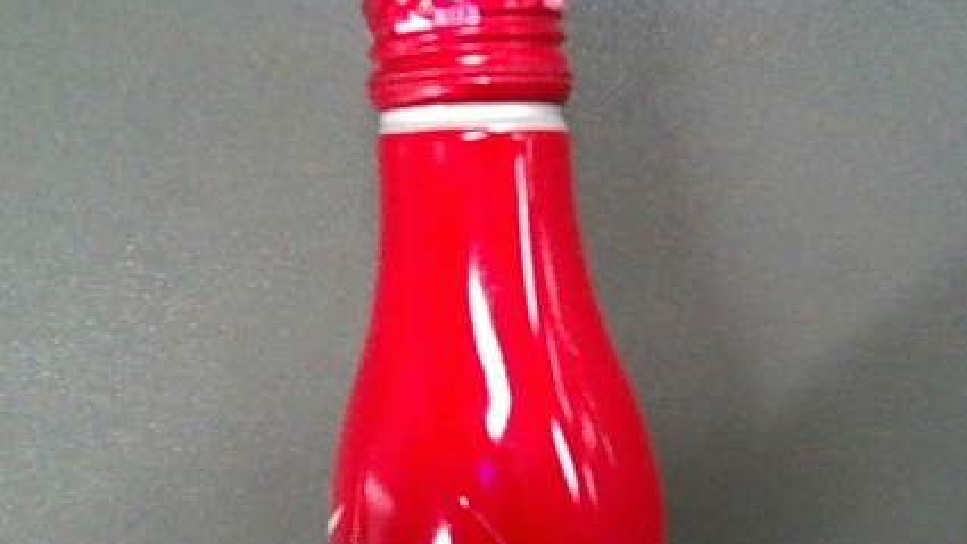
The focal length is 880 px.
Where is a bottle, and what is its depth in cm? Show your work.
Pixel: (497, 495)
Edges: (342, 438), (644, 431)
Size in pixels = √((644 − 342)² + (438 − 431)²) = 302 px
Actual size ≈ 4.2 cm
Distance from the camera = focal length × actual size / size in pixels = 880 × 4.2 / 302 = 12.2 cm
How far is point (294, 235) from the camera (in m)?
0.15
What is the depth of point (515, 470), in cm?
11.2
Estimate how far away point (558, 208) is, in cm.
11.8
